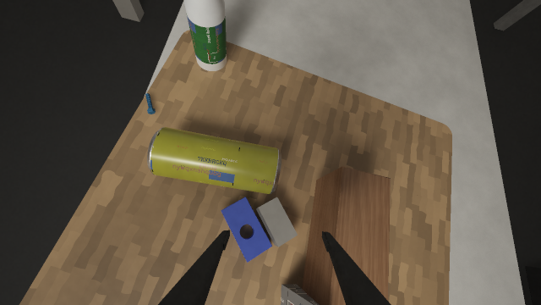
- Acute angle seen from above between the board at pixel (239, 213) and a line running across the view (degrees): 60 degrees
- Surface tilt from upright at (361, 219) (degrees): 90 degrees
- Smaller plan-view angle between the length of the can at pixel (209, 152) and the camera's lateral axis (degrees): 8 degrees
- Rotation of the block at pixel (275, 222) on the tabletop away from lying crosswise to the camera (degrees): 61 degrees
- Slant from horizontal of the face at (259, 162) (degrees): 0 degrees
